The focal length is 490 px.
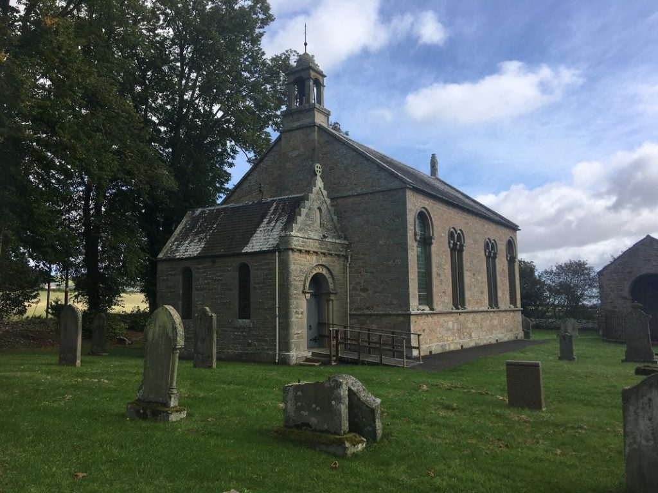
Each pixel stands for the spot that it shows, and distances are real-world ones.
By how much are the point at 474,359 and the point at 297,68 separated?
15.7m

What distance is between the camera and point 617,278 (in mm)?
32344

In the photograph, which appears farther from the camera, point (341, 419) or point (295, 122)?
point (295, 122)

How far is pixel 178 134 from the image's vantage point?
30.0m

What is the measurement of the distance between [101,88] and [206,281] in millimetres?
9308

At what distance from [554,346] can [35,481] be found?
25.3 metres

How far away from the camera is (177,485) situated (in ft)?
19.0

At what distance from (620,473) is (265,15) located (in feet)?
104

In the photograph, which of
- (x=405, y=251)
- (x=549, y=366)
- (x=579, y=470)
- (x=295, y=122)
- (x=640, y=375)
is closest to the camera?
(x=579, y=470)

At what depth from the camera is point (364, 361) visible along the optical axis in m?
18.0

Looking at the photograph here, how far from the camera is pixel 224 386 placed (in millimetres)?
11859

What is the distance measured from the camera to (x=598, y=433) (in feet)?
28.8

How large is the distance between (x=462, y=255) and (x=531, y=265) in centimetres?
2992

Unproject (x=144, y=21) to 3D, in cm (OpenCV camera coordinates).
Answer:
(-1017, -1245, 2734)

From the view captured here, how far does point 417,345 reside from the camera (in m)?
20.4

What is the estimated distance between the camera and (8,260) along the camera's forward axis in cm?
2122

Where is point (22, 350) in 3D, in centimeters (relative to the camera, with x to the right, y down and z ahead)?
(-1352, 461, 2184)

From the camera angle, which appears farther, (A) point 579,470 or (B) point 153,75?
(B) point 153,75

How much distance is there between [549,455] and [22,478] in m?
7.17

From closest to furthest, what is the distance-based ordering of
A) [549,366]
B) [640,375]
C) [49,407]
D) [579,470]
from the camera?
[579,470] → [49,407] → [640,375] → [549,366]

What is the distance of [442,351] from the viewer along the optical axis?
73.7ft

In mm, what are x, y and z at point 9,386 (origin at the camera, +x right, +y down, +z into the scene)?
(-6993, 3077, 10844)
